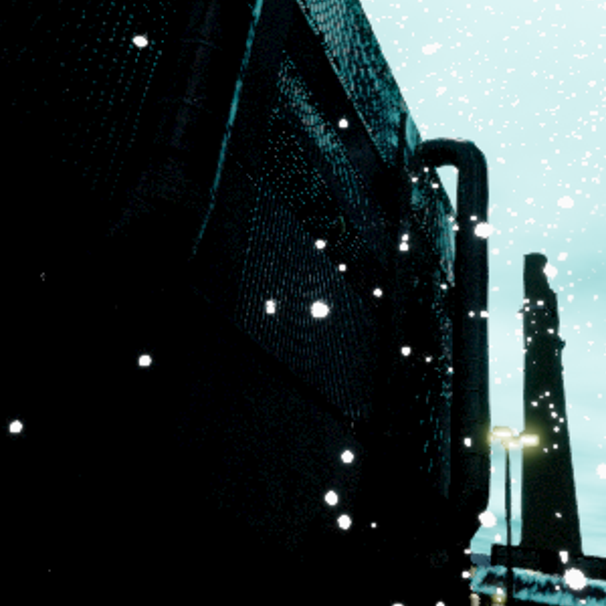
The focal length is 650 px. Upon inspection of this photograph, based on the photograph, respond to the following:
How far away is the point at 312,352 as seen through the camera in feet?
41.6

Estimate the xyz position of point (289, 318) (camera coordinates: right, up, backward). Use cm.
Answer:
(-28, -21, -1189)

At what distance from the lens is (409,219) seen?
734 inches

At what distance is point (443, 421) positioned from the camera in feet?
69.7

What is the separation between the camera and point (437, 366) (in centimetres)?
2051

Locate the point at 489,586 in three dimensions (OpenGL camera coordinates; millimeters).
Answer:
(16041, -24449, -61334)

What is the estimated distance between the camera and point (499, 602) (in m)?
64.6

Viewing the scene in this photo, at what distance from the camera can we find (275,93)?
11.9 metres

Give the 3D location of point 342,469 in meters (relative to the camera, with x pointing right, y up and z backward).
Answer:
(0.74, -3.30, -13.66)

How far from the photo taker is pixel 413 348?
61.7 feet

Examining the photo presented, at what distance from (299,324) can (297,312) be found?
0.77 ft

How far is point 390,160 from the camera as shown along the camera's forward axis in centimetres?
1821

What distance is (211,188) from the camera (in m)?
6.22
